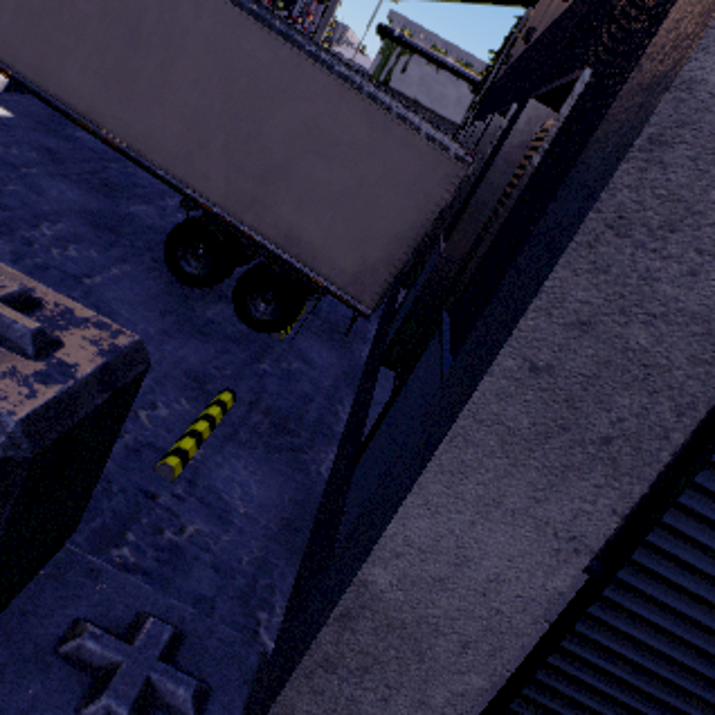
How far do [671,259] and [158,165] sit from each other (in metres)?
9.65

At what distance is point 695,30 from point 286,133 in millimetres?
8720

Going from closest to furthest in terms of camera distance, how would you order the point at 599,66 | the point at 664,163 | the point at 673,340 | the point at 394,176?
the point at 664,163 < the point at 673,340 < the point at 599,66 < the point at 394,176

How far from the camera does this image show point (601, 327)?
2.38m

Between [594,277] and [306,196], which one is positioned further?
[306,196]

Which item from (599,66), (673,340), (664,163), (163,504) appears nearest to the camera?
(664,163)

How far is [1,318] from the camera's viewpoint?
2.21 m

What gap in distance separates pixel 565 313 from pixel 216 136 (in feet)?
29.9

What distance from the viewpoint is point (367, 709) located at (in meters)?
2.91

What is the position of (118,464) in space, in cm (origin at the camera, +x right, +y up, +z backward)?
(-222, -99, -655)

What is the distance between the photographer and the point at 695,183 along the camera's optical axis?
2.22 metres

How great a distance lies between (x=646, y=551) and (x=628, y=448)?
0.76 meters

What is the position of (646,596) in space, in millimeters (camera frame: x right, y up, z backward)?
(1224, -1021, -3054)

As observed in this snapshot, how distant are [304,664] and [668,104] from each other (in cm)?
240

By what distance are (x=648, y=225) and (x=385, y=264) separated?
338 inches

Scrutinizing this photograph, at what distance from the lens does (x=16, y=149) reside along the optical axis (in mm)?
12349

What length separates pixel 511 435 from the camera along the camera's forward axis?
251cm

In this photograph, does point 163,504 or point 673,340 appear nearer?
point 673,340

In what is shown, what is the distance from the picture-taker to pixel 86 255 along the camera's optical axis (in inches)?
401

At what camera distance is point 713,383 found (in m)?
2.39

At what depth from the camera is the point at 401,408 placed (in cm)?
538

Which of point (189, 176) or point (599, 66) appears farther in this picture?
point (189, 176)

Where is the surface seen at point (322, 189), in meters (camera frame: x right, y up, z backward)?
(-0.52, 2.43, -10.58)
